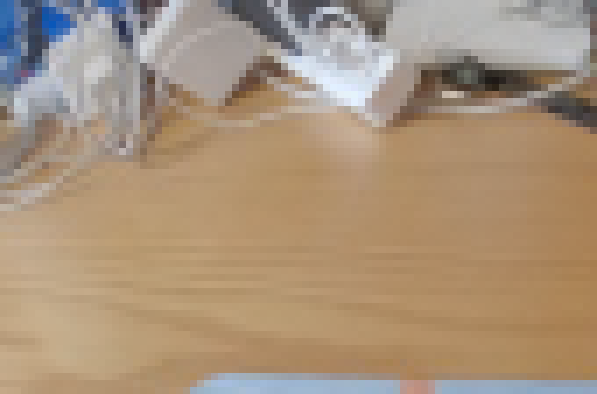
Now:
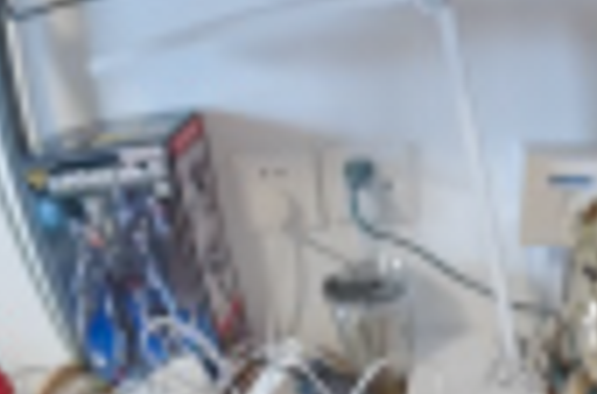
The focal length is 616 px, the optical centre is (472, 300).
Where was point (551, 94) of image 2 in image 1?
out of view
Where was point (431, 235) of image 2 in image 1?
out of view
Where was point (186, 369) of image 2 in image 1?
[89, 26]
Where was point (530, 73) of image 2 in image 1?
out of view
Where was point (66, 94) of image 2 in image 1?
out of view
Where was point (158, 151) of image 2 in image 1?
out of view
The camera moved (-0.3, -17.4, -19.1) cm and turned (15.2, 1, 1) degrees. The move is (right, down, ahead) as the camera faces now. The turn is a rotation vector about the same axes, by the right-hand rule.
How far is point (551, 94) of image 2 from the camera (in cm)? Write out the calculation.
Same point in image 1: out of view, so can't triangulate
Depth ≈ 55.0 cm
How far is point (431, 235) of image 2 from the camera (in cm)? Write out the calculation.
Same point in image 1: out of view, so can't triangulate
Depth ≈ 63.5 cm
